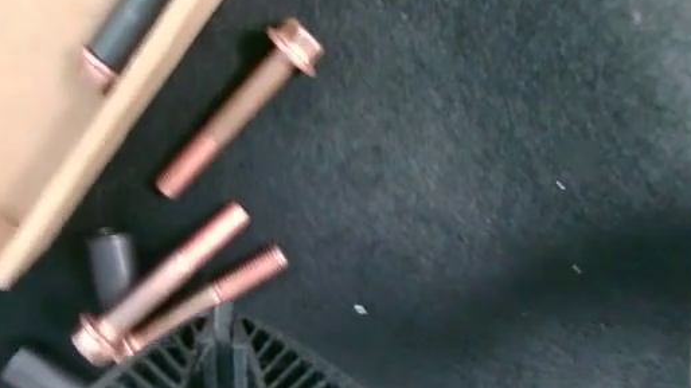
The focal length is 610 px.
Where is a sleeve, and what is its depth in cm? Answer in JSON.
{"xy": [114, 266], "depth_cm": 21.8}
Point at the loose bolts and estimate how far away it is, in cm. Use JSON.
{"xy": [234, 113], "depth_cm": 20.2}
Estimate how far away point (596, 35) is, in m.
0.20
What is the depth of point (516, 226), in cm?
21.4
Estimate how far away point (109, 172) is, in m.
0.21
